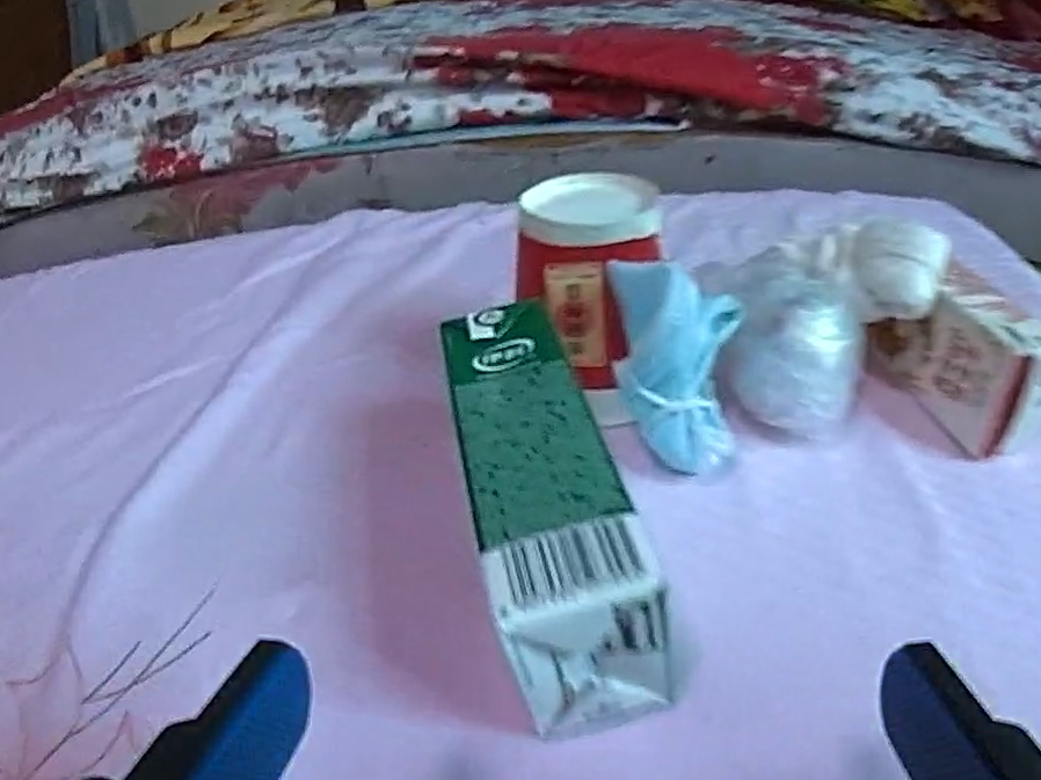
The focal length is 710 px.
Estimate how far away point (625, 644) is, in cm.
15.4
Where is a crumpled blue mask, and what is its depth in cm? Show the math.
Pixel: (674, 378)
Edge pixels: (672, 263), (690, 476)
Apparent size = sqrt((690 - 672)^2 + (476 - 263)^2) = 214 px
True size: about 7.3 cm
Depth = focal length * true size / apparent size = 710 * 7.3 / 214 = 24.2 cm
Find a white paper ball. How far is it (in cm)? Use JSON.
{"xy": [894, 268], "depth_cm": 24.5}
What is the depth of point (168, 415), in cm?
28.1
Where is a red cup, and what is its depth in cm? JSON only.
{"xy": [580, 255], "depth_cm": 23.8}
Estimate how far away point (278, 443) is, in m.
0.265
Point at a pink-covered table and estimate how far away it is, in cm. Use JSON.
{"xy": [144, 469], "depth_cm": 25.3}
